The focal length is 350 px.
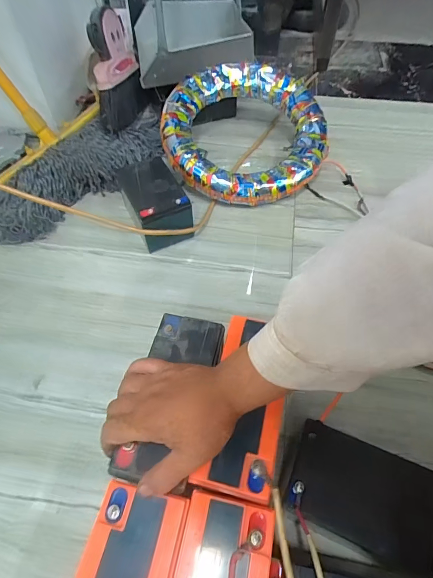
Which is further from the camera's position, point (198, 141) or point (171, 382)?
point (198, 141)

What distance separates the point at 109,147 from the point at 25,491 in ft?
2.239

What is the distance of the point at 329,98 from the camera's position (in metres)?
1.032

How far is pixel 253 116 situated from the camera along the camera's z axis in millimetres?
1000

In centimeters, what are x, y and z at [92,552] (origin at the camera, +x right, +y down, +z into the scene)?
(-10.6, 22.5, 29.7)

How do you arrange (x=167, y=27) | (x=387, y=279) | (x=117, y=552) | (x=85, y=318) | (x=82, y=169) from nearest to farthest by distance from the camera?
(x=387, y=279) < (x=117, y=552) < (x=85, y=318) < (x=82, y=169) < (x=167, y=27)

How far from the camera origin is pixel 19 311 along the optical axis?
25.08 inches

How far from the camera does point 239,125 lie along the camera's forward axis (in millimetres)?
978

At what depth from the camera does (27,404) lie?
0.543 metres

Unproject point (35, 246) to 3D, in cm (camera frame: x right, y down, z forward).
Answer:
(-37.7, -8.9, 72.6)

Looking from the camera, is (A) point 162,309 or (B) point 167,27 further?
(B) point 167,27

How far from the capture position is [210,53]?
33.94 inches

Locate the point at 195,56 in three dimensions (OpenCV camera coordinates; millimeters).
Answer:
(-53, -574, 863)

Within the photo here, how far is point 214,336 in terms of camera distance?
1.353ft

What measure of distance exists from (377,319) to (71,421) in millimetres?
480

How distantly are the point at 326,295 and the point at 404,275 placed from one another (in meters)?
0.052

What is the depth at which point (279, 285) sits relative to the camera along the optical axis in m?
0.663

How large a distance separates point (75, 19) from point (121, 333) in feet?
2.706

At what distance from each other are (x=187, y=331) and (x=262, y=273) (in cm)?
30.7

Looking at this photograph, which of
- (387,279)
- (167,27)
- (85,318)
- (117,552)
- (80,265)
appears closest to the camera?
(387,279)

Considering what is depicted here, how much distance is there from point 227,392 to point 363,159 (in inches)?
31.08

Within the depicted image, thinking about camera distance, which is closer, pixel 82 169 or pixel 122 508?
pixel 122 508

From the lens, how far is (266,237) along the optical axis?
73.5 cm
